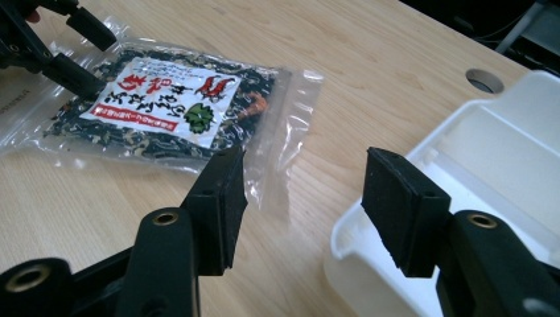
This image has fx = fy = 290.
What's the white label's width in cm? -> 11.4
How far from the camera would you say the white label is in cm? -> 26.4
